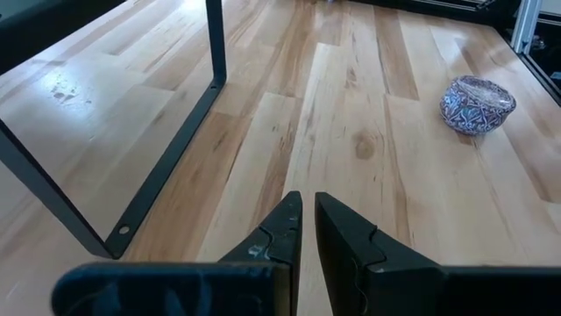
<question>Between the surface at (312,70) and the surface at (258,19), which is further from where the shot was taken? Format: JSON</question>
<answer>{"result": "surface at (258,19)"}</answer>
<question>From where the camera sits, does the surface at (71,96) lie nearer than the surface at (232,208)? Format: JSON</question>
<answer>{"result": false}</answer>
<question>Please tell me the depth of the surface at (484,151) as seen from the camera. Answer in cm. Format: JSON</question>
<answer>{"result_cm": 27.7}</answer>
<question>From this vantage point, how far off is the surface at (139,132), in cm? Format: JSON</question>
<answer>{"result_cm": 24.5}</answer>
<question>camera to the surface at (344,182) distance pls
Answer in cm. Format: JSON</question>
<answer>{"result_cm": 23.1}</answer>
